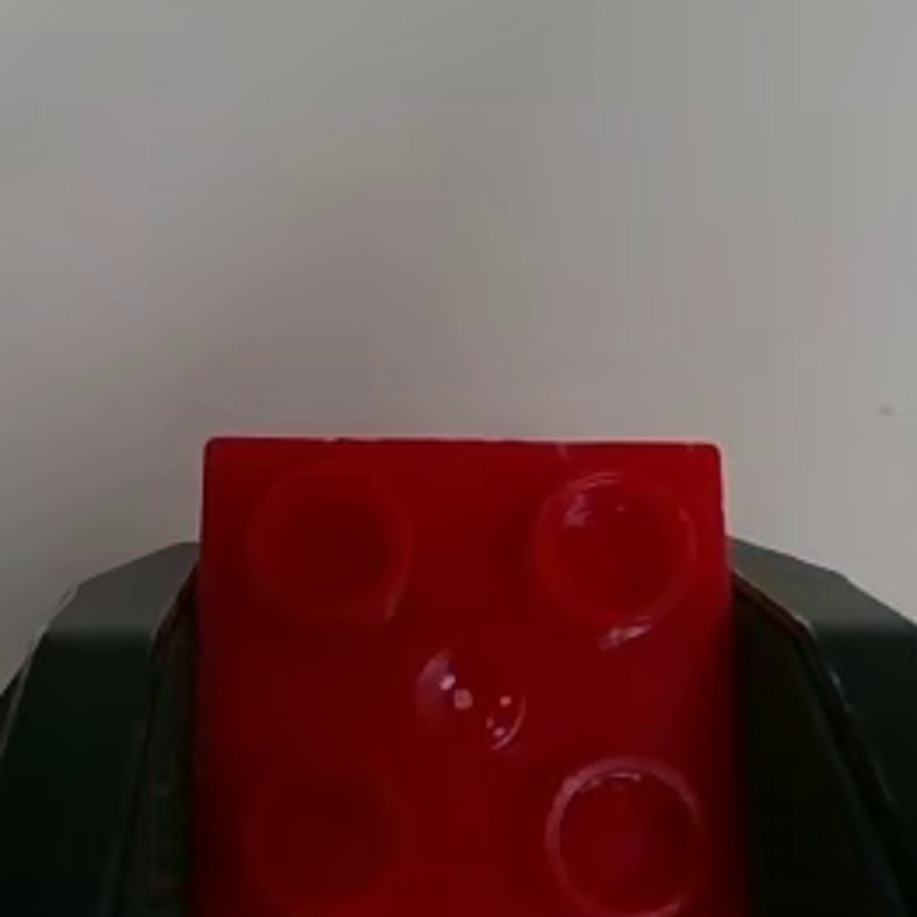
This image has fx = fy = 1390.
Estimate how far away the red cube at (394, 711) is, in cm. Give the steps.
Actual size ~ 3.1 cm
Edges: (199, 710), (735, 715)
Size in pixels = sqrt((735 - 199)**2 + (715 - 710)**2) = 536 px
Depth = focal length * actual size / size in pixels = 1390 * 3.1 / 536 = 8.0 cm
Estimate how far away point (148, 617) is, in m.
0.078
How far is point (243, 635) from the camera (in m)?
0.081
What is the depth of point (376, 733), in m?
0.079
